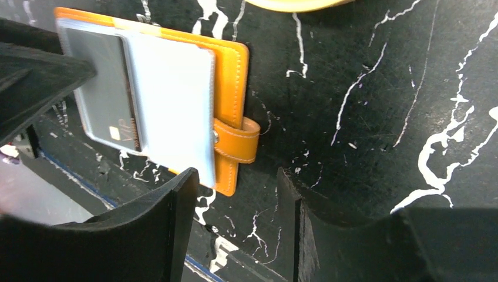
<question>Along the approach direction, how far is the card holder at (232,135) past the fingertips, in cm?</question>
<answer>About 1.5 cm.</answer>
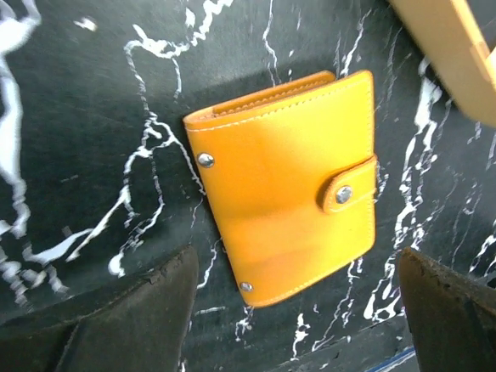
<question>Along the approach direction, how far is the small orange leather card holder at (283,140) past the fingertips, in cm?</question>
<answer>About 3.3 cm.</answer>
